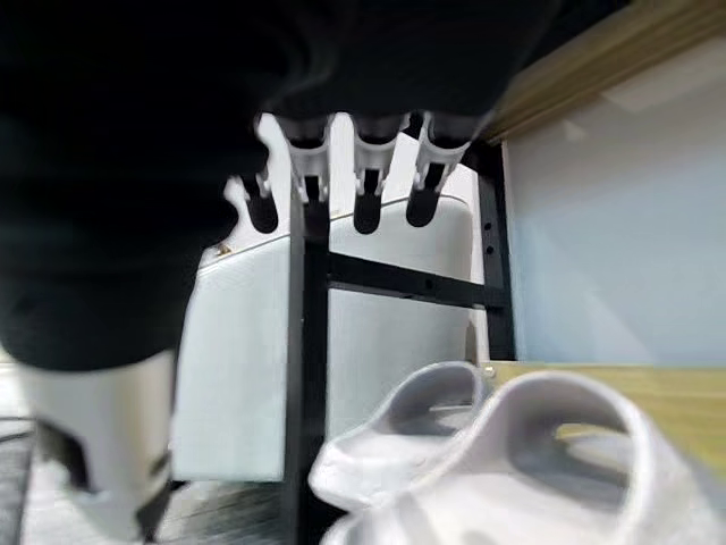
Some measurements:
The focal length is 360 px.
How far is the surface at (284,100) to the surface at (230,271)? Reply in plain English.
Around 22.8 in, point to point.
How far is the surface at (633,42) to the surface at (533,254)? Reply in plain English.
Around 11.3 in, point to point.
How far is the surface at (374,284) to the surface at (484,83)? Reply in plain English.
Around 13.4 in, point to point.
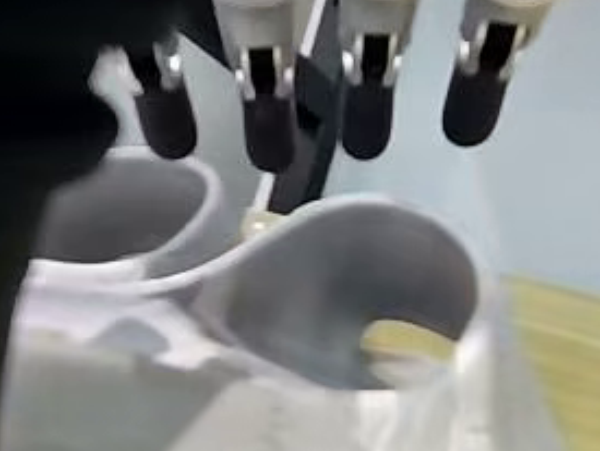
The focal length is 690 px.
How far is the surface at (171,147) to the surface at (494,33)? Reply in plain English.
Around 3.3 in, point to point.
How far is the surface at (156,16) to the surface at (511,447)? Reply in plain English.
Around 5.5 in, point to point.
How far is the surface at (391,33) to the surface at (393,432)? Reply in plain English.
Around 3.5 in, point to point.
